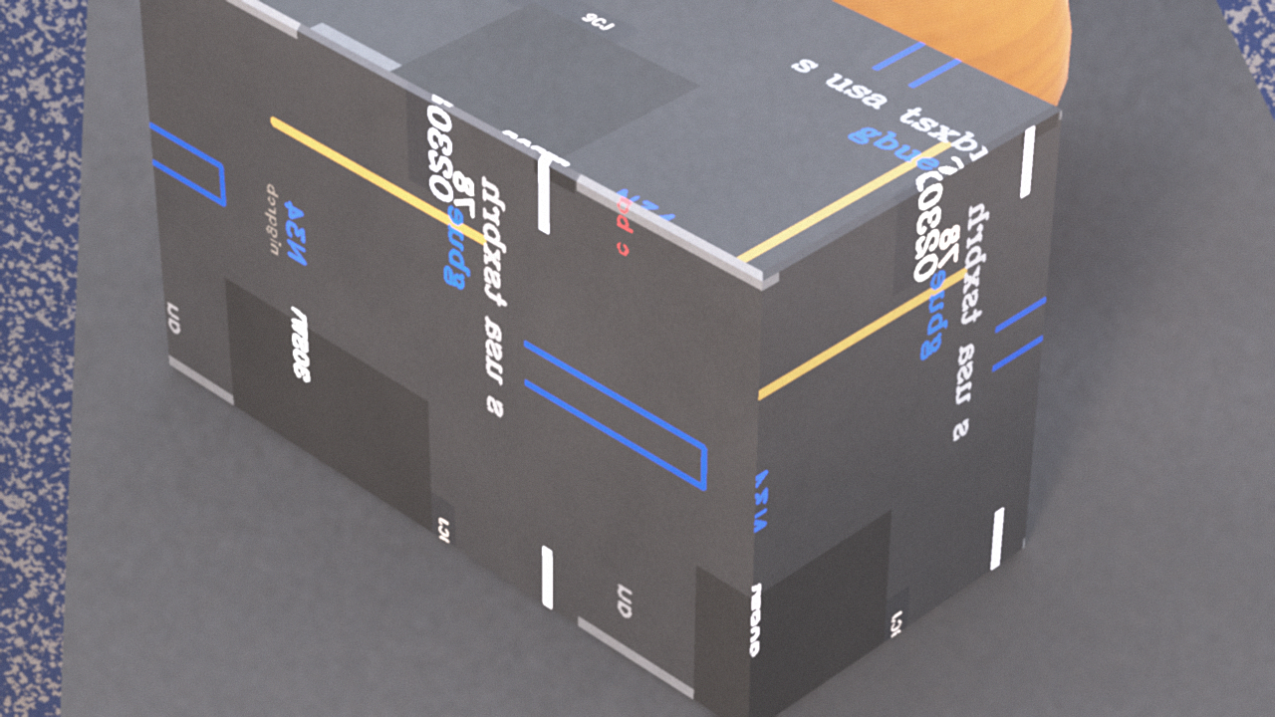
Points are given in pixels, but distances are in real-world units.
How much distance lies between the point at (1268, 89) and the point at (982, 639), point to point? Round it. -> The distance is about 60 cm.
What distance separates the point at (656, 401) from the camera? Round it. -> Depth: 50 cm.
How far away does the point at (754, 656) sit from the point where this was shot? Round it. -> Depth: 51 cm.
